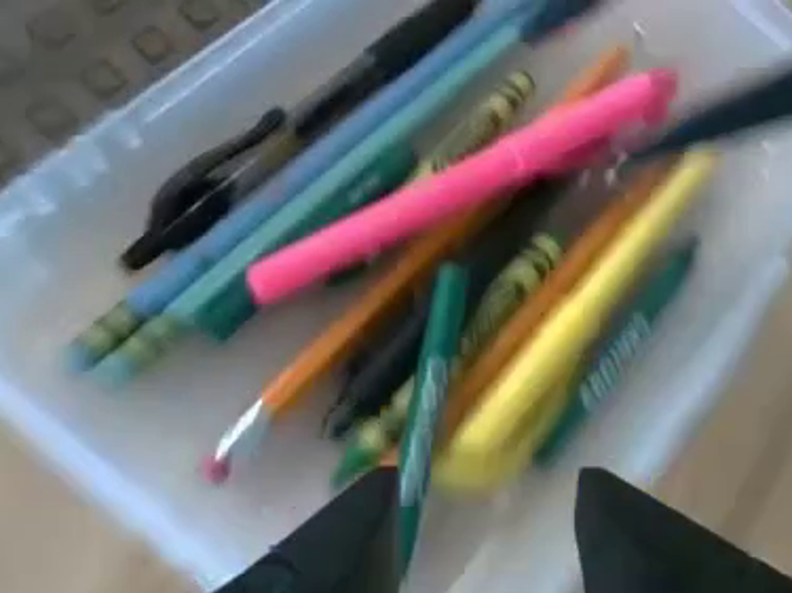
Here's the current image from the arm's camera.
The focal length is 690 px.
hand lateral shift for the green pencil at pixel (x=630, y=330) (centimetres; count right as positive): +4.3
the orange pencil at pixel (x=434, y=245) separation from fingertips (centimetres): 9.1
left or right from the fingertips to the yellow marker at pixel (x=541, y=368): right
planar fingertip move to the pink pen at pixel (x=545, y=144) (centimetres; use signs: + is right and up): [+1.9, +5.4]
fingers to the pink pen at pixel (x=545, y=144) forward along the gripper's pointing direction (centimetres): 9.6
